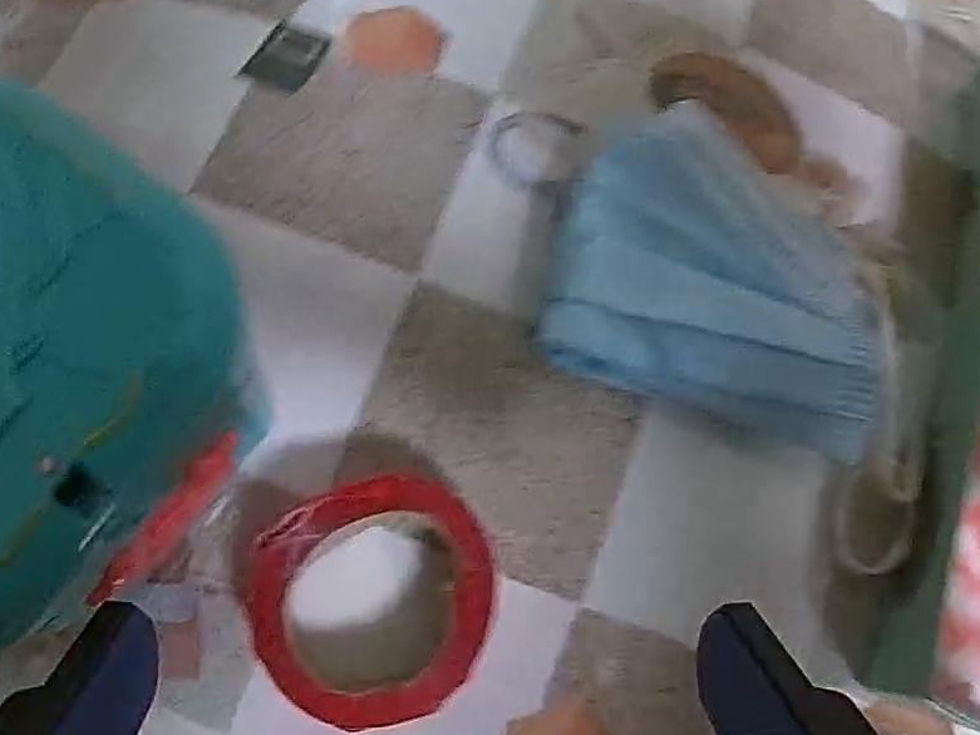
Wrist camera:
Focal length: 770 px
- how far away is the red tape roll from the camera in this shot
I need it in mm. Tell me briefly.
- The camera is 164 mm from the red tape roll.
- Planning a pinch grasp on the red tape roll: how wide is it (mm)? Tell me briefly.
- Close to 55 mm.
